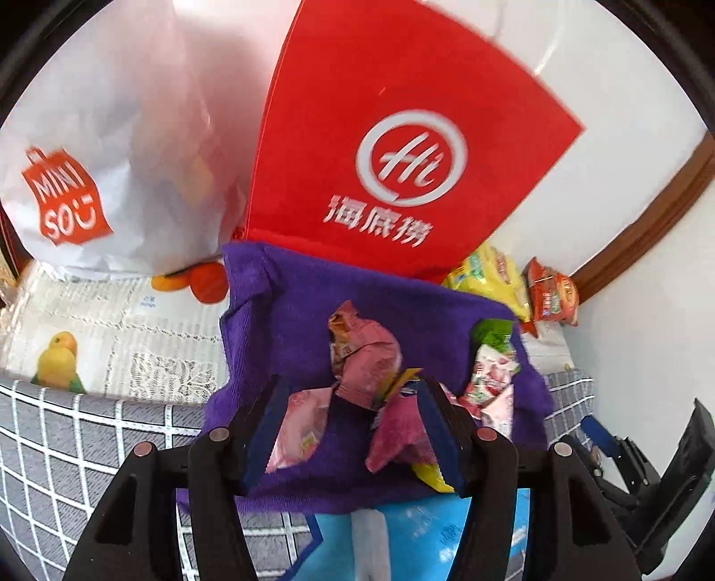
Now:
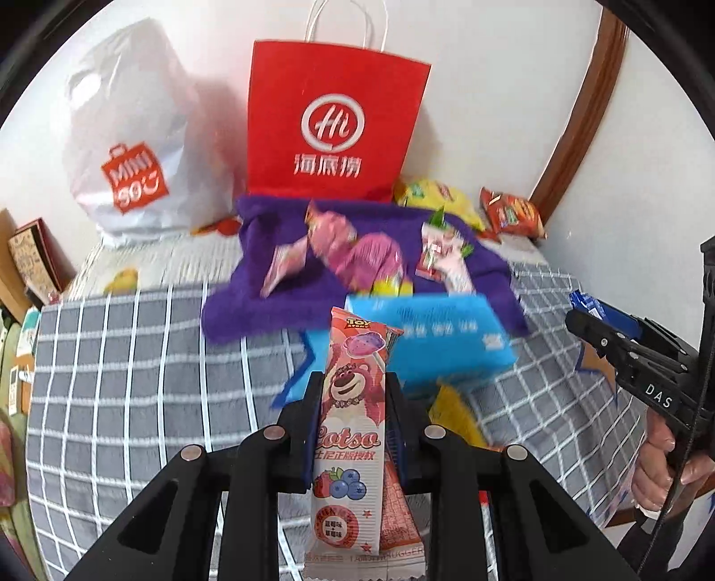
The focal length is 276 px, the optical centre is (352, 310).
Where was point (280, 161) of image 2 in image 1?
[307, 198]
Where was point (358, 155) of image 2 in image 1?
[431, 220]
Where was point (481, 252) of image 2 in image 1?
[528, 379]
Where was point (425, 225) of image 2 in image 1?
[485, 344]
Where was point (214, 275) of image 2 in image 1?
[180, 393]
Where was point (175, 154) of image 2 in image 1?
[116, 175]
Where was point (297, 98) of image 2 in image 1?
[363, 104]
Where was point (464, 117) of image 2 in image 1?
[553, 180]
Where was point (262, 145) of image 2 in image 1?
[281, 167]
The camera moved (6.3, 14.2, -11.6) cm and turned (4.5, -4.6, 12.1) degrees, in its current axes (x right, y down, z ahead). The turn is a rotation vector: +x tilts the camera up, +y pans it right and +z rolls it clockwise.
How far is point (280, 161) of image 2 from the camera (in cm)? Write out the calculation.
In image 1: (307, 198)
Lens distortion: too large to triangulate
Estimated depth ≈ 33.2 cm
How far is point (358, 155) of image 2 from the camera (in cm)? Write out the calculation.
In image 1: (431, 220)
Lens distortion: too large to triangulate
Estimated depth ≈ 34.7 cm
